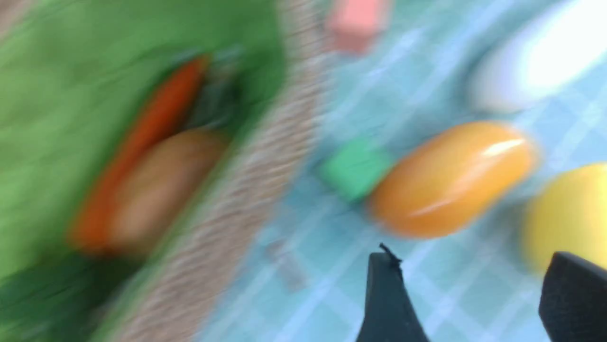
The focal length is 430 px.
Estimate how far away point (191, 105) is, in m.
0.289
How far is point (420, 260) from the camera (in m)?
0.325
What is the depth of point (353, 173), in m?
0.297
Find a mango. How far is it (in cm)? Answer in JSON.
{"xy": [450, 178], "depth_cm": 27.4}
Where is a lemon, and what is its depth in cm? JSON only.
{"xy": [569, 213], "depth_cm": 28.1}
